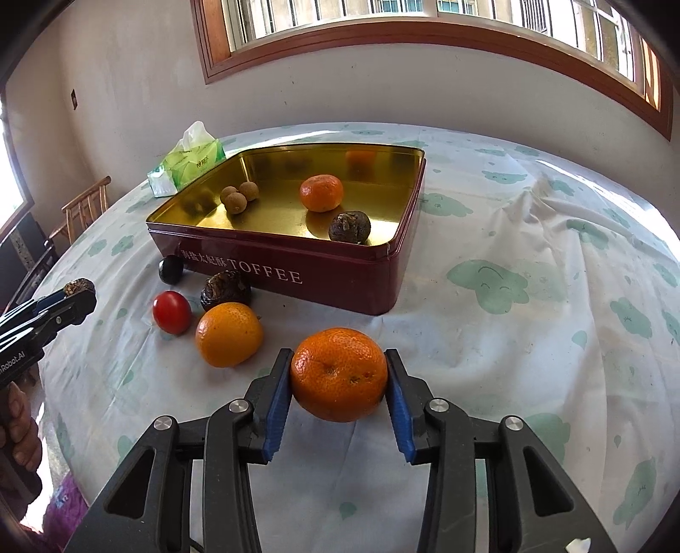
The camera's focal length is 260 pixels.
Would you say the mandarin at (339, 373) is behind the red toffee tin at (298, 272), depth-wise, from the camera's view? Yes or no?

no

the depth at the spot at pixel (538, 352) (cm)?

about 12.3 cm

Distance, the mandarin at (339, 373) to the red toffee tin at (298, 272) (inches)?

about 3.1 in

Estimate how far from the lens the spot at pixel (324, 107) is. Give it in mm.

about 623 mm

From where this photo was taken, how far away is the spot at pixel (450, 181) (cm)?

about 28.0 cm

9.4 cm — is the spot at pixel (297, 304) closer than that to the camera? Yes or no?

no

